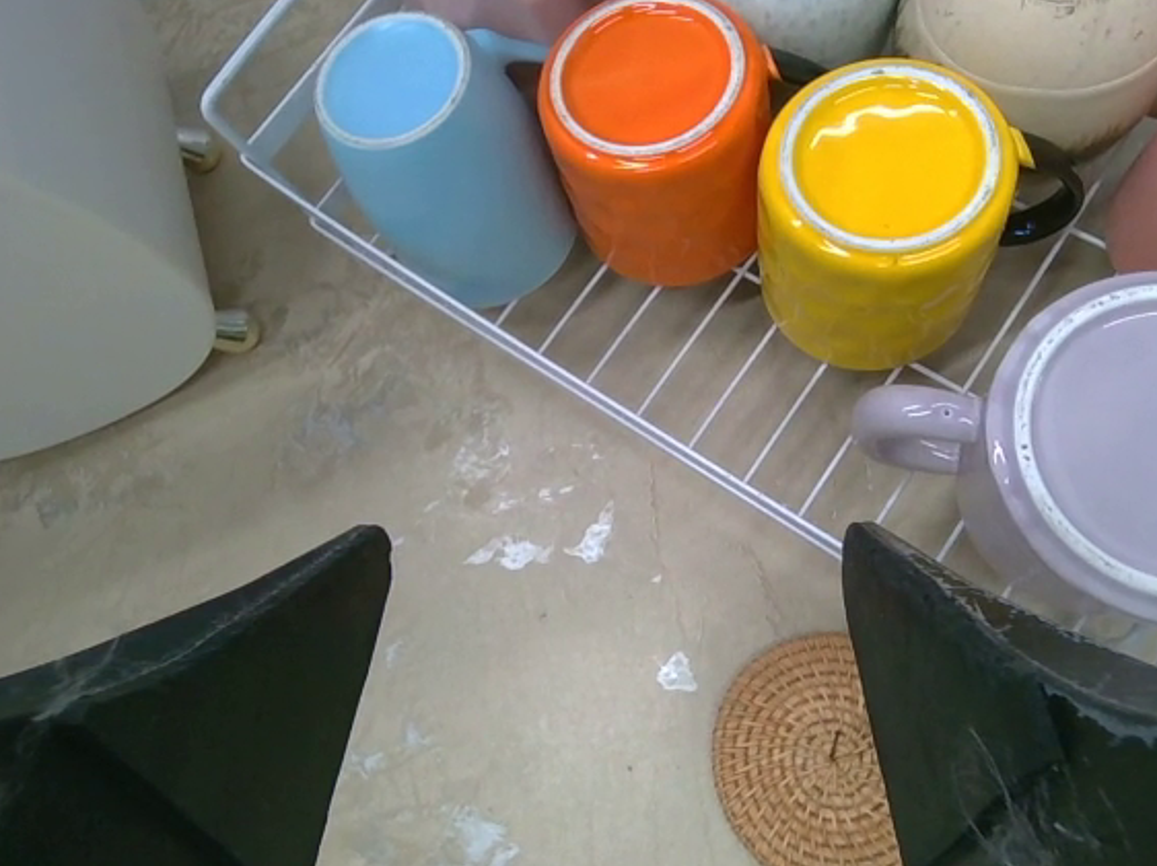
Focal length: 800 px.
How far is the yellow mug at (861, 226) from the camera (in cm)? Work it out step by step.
Physical size ≈ 10.6 cm
Edge pixels: (771, 313), (992, 103)
Size in the image = sqrt((992 - 771)^2 + (313 - 103)^2) = 305 px
Depth = focal length * physical size / size in the image = 800 * 10.6 / 305 = 27.8 cm
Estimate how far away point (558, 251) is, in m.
0.351
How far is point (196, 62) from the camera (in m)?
0.498
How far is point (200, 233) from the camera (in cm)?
45.8
